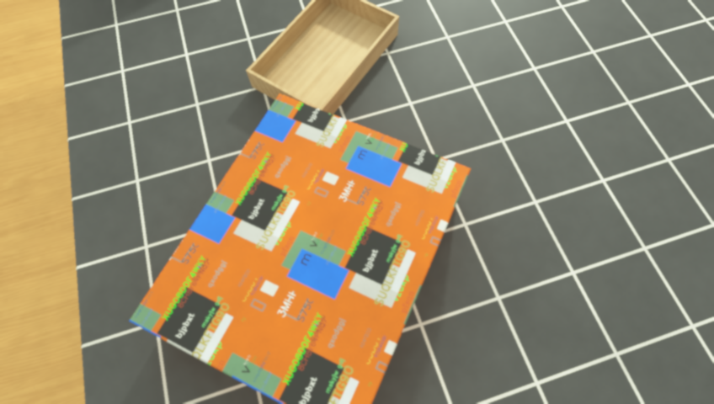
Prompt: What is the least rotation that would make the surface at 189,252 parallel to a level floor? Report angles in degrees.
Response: 0

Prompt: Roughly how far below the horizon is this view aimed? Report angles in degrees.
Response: 66

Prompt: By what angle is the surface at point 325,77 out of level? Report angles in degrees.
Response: 0

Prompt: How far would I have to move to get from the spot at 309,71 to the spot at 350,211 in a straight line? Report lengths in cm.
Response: 17

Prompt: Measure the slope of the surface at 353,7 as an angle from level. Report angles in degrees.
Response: 90

